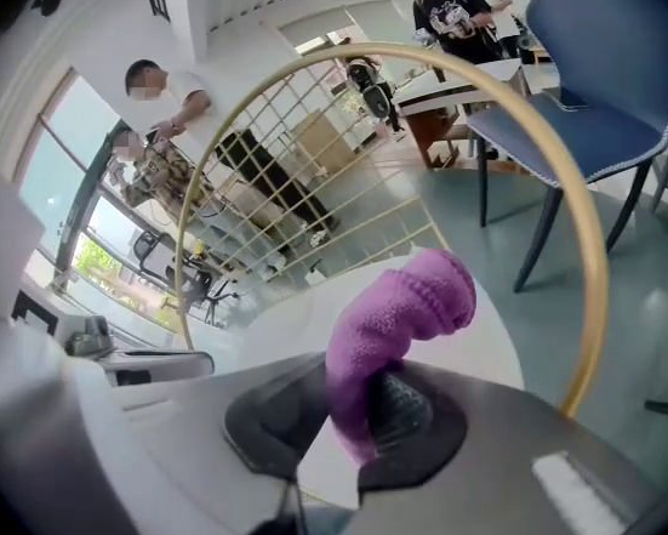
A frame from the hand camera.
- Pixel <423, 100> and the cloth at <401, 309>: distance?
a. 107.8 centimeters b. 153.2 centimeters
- a
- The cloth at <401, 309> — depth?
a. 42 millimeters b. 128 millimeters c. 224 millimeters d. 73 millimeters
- d
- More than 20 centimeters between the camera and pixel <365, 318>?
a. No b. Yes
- a
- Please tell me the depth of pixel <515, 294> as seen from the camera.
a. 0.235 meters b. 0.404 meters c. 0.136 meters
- b
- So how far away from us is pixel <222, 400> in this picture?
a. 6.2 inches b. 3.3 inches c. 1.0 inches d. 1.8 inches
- d
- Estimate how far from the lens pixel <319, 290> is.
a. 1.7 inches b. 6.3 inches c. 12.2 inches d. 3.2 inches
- c
